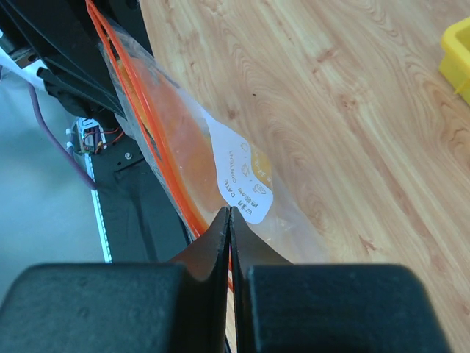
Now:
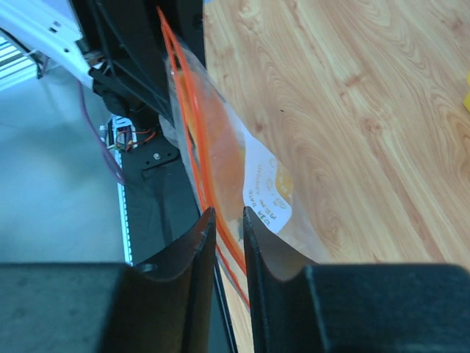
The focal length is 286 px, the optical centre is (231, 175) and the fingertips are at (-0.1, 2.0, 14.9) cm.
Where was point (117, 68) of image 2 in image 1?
[53, 65]
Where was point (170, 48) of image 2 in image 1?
[103, 34]
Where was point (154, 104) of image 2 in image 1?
[105, 101]
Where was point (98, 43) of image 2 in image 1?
[24, 39]
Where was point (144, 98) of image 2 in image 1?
[91, 96]
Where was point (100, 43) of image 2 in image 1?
[25, 39]
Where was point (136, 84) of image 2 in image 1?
[79, 82]
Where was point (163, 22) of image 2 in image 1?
[88, 3]
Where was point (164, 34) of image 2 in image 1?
[92, 17]
